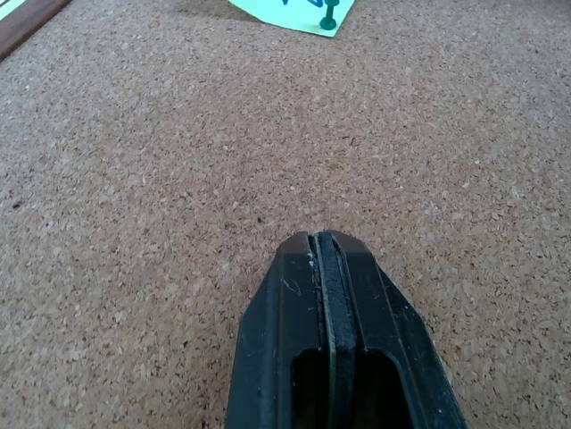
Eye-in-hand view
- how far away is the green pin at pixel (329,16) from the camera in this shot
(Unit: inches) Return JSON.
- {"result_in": 6.6}
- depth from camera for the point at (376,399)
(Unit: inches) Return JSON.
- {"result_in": 2.4}
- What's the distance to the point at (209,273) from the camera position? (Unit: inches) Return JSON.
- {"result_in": 4.3}
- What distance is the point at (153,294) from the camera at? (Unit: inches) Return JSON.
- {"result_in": 4.1}
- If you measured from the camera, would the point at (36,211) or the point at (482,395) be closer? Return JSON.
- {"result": "point at (482,395)"}
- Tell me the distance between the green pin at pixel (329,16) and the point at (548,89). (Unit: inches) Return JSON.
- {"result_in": 4.1}
